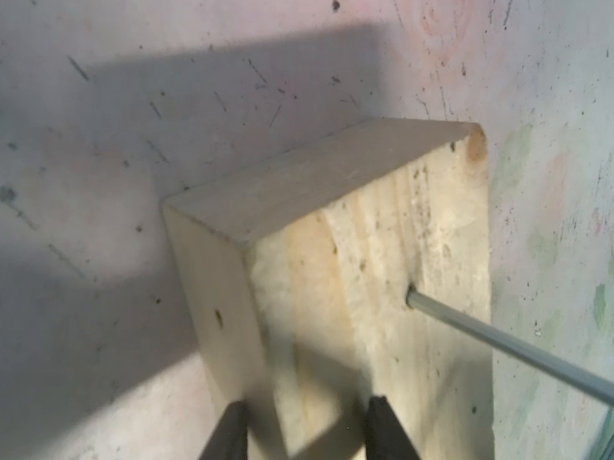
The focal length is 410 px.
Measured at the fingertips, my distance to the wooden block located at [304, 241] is 4 centimeters.
